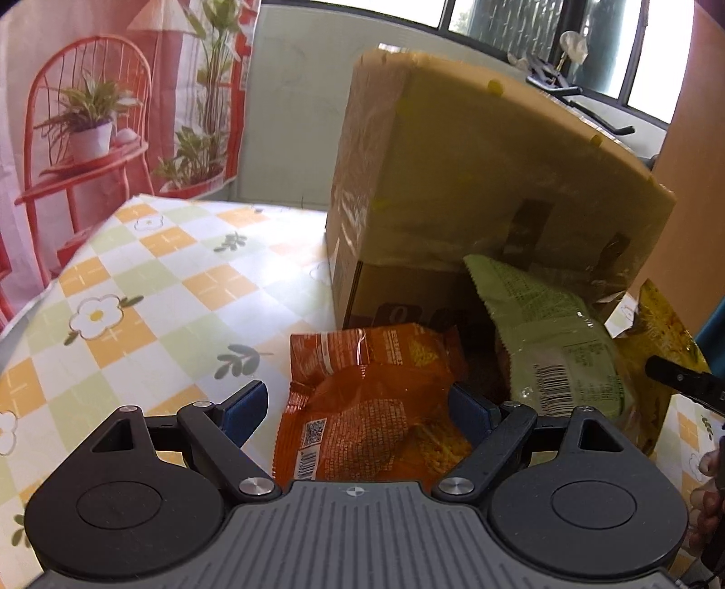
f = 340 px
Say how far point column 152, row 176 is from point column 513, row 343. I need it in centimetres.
104.1 cm.

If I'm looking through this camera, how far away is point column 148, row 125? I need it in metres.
0.719 m.

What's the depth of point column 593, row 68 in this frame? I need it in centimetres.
107.7 cm.

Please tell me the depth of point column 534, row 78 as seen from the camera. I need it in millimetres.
903 mm.

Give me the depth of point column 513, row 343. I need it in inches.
6.6 in.

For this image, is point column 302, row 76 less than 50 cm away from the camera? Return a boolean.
False

